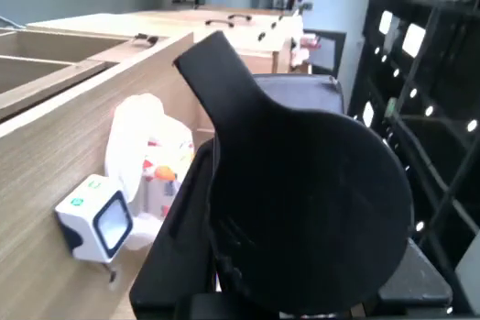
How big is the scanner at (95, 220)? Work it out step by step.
Physical size ≈ 13.3 cm
Endpoints: (81, 183), (110, 260)
Size in pixels = √((110 − 81)² + (260 − 183)²) = 82 px
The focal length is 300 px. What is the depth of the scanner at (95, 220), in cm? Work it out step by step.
Distance from the camera = focal length × physical size ÷ size in pixels = 300 × 13.3 ÷ 82 = 48.7 cm
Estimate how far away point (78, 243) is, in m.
0.465
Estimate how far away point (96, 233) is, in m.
0.453
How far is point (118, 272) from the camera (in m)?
0.692
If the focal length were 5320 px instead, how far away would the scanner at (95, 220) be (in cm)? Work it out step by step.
Distance from the camera = focal length × physical size ÷ size in pixels = 5320 × 13.3 ÷ 82 = 862.9 cm
